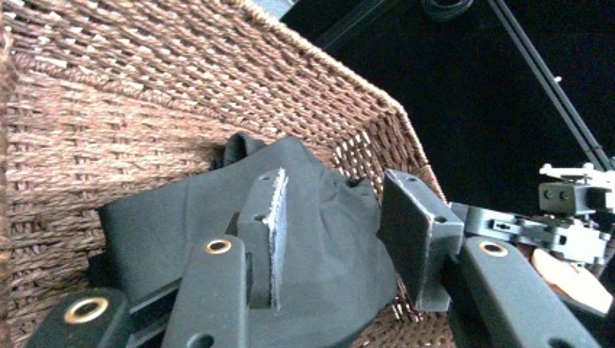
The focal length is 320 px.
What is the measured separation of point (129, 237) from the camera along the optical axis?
0.474ft

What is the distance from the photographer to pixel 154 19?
0.612ft

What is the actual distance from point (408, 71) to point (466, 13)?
30.0 cm

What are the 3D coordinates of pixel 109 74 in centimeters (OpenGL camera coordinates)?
(-13.8, 6.9, -21.7)

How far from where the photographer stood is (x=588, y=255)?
263 mm

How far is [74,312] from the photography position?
0.051 meters

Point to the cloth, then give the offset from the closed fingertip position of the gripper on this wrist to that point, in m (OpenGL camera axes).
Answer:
[180, 218], offset (-0.083, -0.018, -0.067)

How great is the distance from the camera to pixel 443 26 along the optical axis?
129.5 cm

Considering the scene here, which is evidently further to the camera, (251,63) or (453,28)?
(453,28)

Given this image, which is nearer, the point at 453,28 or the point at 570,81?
the point at 570,81

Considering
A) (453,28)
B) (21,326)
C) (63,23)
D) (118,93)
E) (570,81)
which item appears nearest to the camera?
(21,326)

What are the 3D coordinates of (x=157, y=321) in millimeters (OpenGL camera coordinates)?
(-29, -28, -60)

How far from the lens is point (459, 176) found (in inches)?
50.21

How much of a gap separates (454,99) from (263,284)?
4.550ft

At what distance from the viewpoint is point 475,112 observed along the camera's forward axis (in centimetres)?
123.1

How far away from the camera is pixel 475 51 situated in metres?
1.226

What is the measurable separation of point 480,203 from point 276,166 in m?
1.226

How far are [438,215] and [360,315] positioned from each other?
24.1 cm
